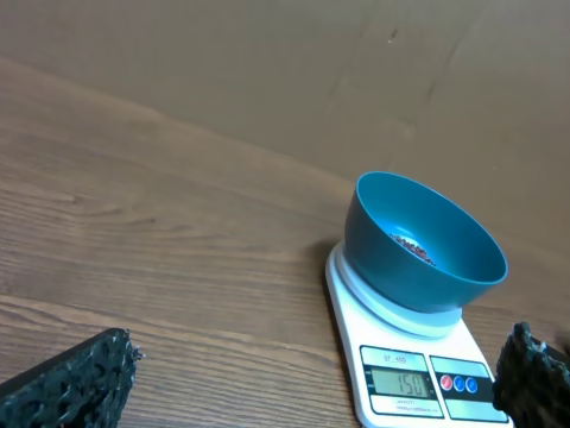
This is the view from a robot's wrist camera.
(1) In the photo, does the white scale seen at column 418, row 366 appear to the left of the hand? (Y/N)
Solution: N
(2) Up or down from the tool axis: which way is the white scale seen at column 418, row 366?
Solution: down
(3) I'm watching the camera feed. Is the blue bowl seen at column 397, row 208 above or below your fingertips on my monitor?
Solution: above
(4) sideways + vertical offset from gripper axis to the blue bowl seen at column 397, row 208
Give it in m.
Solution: right 0.086 meters, down 0.121 meters
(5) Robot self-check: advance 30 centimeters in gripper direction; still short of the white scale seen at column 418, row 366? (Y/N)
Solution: N
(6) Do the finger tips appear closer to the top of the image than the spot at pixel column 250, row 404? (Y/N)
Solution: Y
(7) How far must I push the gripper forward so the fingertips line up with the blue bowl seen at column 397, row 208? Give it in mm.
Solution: 341 millimeters
